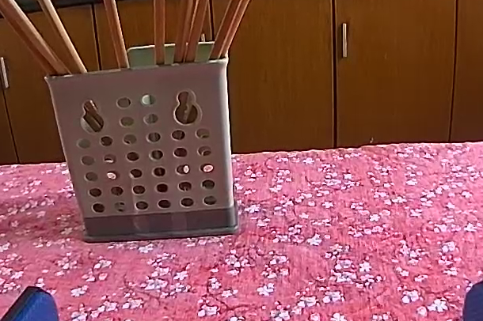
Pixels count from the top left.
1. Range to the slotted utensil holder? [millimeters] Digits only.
362
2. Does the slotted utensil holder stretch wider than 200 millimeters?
no
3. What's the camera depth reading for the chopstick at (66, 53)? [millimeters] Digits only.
328
